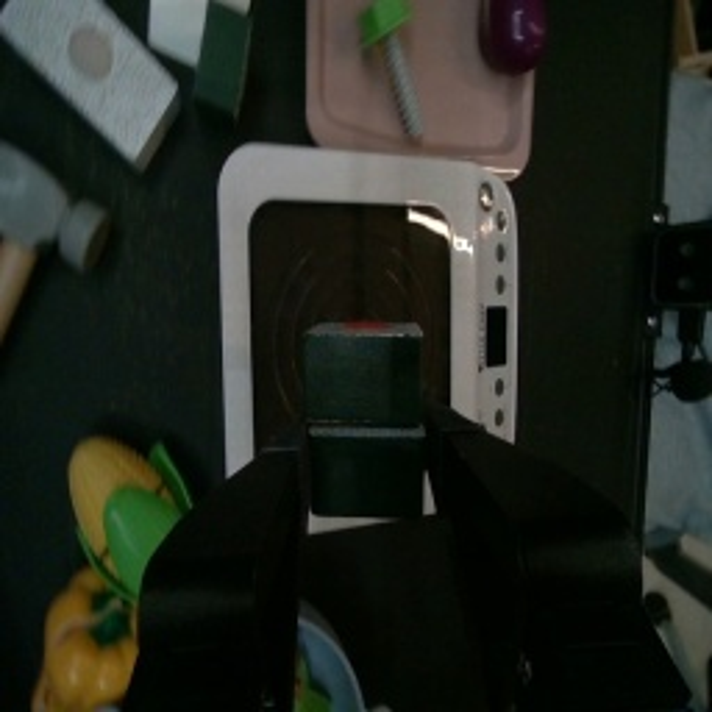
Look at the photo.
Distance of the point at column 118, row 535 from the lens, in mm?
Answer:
It's 189 mm away.
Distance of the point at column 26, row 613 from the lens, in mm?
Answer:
It's 218 mm away.
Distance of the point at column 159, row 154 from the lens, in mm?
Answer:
It's 216 mm away.
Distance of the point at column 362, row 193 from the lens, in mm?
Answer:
It's 220 mm away.
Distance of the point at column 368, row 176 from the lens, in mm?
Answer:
It's 220 mm away.
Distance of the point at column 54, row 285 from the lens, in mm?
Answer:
It's 208 mm away.
